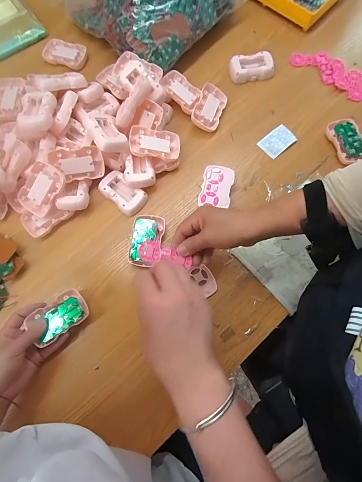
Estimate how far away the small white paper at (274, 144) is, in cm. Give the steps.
Endpoints: (264, 152), (290, 130)
Actual span ≈ 6.7 cm
Apparent span = sqrt((290 - 264)^2 + (152 - 130)^2) = 34 px
Focal length ≈ 260 px
Distance = focal length * actual span / apparent span = 260 * 6.7 / 34 = 51.2 cm
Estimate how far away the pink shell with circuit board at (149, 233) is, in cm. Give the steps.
Endpoints: (152, 215), (142, 267)
Actual span ≈ 9.3 cm
Apparent span = sqrt((152 - 142)^2 + (267 - 215)^2) = 53 px
Distance = focal length * actual span / apparent span = 260 * 9.3 / 53 = 45.6 cm
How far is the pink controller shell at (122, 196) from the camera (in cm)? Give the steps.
Endpoints: (104, 177), (141, 209)
Actual span ≈ 9.1 cm
Apparent span = sqrt((141 - 104)^2 + (209 - 177)^2) = 49 px
Distance = focal length * actual span / apparent span = 260 * 9.1 / 49 = 48.3 cm
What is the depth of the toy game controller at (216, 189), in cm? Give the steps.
Endpoints: (221, 165), (213, 206)
Actual span ≈ 7.6 cm
Apparent span = sqrt((221 - 213)^2 + (206 - 165)^2) = 42 px
Distance = focal length * actual span / apparent span = 260 * 7.6 / 42 = 47.0 cm
